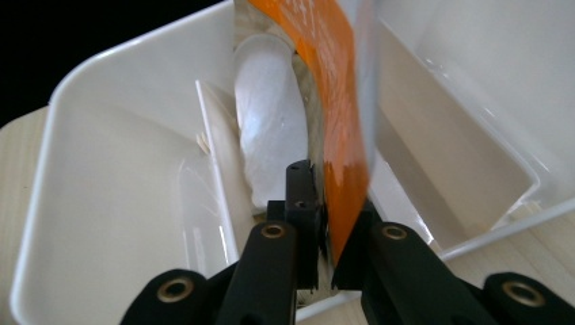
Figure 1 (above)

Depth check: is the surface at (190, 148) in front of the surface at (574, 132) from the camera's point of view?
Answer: no
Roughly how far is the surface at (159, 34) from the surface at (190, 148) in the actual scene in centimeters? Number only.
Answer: 8.5
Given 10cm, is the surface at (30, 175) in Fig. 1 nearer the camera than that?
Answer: no
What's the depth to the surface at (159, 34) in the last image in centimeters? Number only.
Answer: 15.1
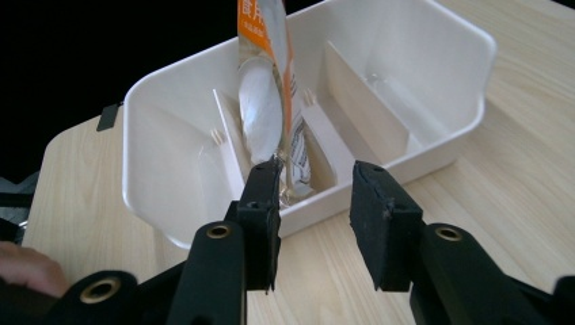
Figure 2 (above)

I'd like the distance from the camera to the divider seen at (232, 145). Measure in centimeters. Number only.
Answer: 21.9
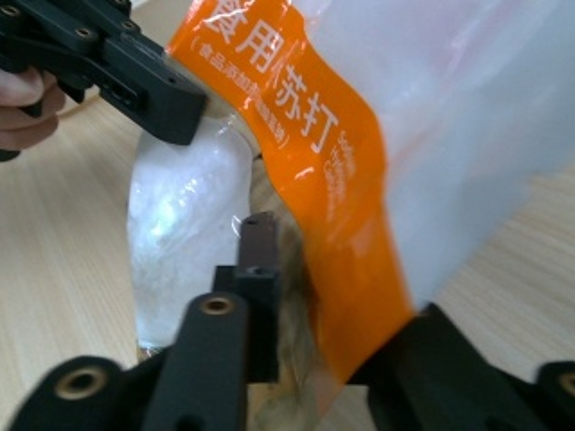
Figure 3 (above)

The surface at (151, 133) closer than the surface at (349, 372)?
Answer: no
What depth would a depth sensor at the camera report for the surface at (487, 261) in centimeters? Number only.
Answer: 16.4
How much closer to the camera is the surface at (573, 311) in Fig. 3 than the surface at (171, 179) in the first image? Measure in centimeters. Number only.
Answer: 5.9
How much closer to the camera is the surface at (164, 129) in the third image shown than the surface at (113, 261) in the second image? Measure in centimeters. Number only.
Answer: 11.8
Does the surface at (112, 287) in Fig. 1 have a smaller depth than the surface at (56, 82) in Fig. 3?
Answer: yes
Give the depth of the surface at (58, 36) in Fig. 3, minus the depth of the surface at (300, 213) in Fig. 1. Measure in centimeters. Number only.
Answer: 5.2
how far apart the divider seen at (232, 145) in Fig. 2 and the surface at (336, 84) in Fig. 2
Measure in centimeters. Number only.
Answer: 12.0
